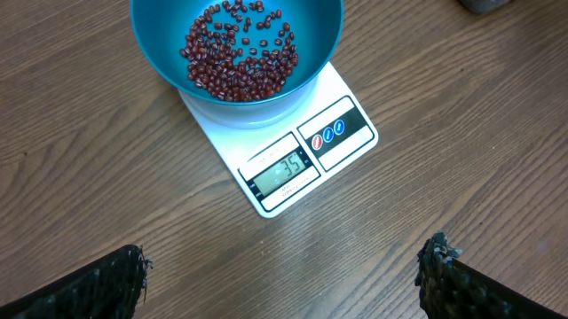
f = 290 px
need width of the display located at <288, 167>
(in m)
0.021m
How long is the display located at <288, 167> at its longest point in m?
0.051m
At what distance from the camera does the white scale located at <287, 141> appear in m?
0.294m
